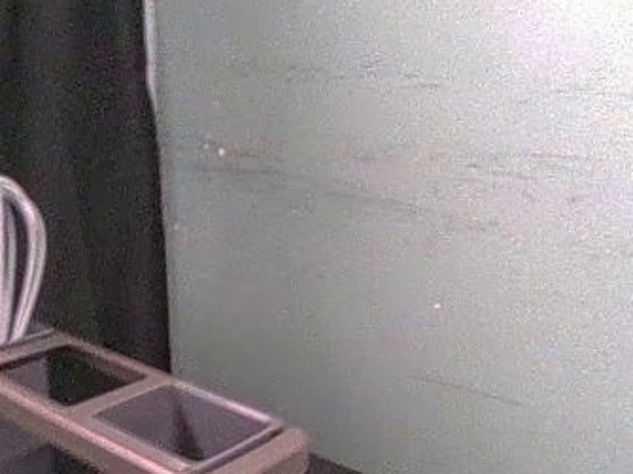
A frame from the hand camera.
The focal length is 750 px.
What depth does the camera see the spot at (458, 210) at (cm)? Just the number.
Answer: 80.1
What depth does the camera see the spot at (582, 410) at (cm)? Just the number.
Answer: 76.1
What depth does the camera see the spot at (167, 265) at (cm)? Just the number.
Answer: 107.1
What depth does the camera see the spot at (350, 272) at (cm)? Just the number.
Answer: 89.5
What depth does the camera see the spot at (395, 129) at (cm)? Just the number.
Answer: 82.6
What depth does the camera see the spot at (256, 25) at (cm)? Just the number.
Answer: 90.7
